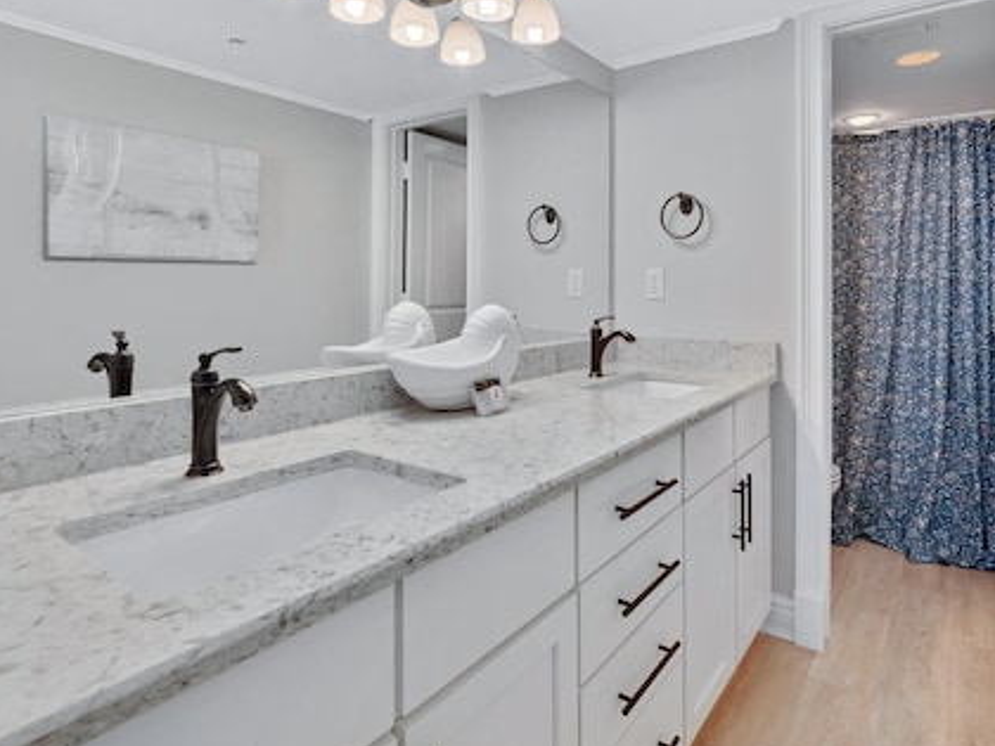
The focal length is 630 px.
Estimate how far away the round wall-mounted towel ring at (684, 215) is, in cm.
235.8
